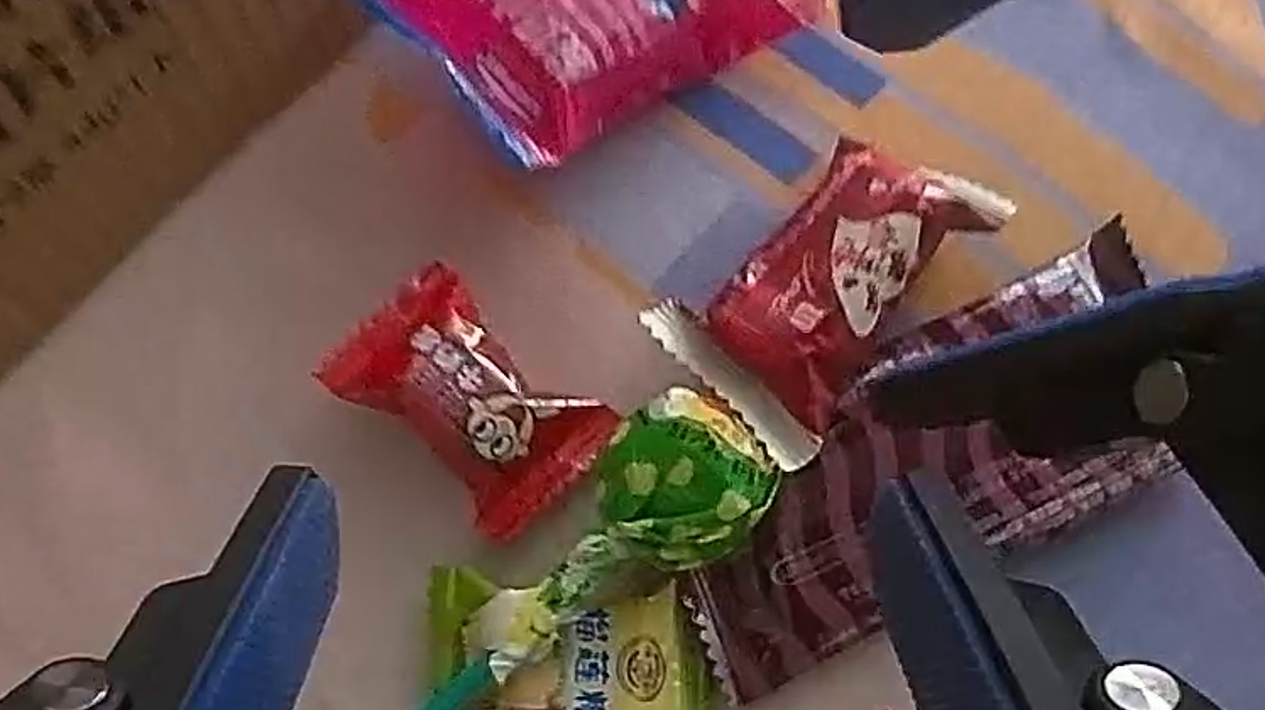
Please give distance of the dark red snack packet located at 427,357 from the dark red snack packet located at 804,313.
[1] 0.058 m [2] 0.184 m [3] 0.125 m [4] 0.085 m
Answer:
[1] 0.058 m
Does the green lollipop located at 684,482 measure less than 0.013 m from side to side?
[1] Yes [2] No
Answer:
[2] No
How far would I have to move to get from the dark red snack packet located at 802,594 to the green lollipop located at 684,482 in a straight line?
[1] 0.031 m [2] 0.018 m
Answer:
[1] 0.031 m
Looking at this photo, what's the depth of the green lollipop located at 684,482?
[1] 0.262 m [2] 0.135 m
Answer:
[2] 0.135 m
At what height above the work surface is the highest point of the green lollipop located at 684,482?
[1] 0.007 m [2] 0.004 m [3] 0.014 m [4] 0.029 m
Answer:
[4] 0.029 m
